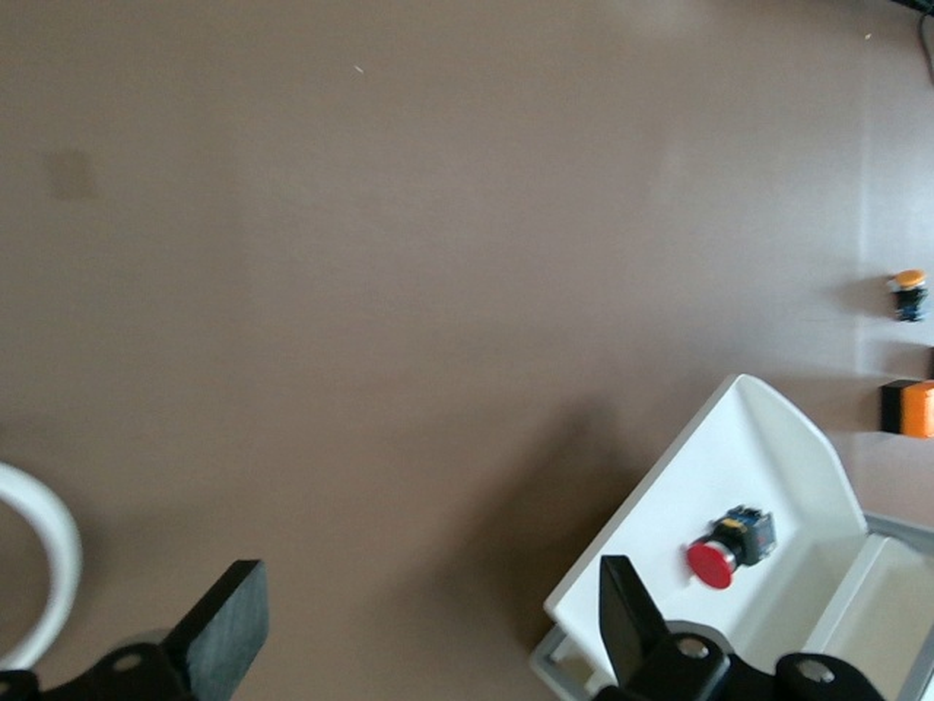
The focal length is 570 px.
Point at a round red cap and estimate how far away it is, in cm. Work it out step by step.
Location: (708, 558)
Endpoints: (689, 565), (733, 565)
Apparent size = 733 - 689 = 44 px
Actual size ≈ 3.3 cm
Depth = focal length × actual size / apparent size = 570 × 3.3 / 44 = 42.8 cm
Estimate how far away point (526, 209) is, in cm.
53.2
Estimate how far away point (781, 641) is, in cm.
47.0
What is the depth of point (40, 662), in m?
0.374
